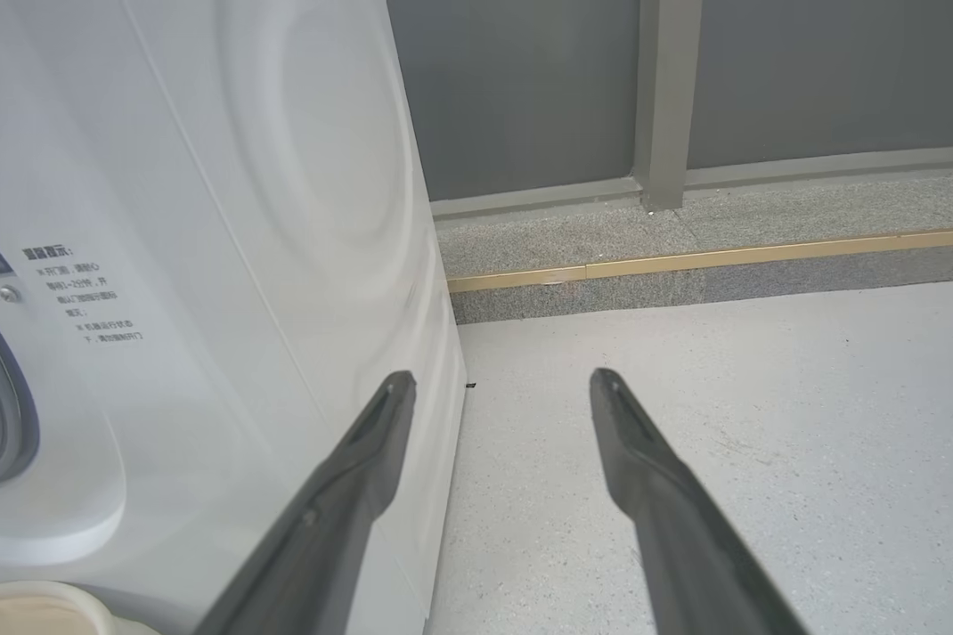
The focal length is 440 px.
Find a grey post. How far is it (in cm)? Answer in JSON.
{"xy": [661, 99], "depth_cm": 86.7}
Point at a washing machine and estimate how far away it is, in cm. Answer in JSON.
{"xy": [190, 281], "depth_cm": 18.8}
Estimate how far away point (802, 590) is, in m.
0.442
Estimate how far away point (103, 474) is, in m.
0.274
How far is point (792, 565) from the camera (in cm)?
46.4
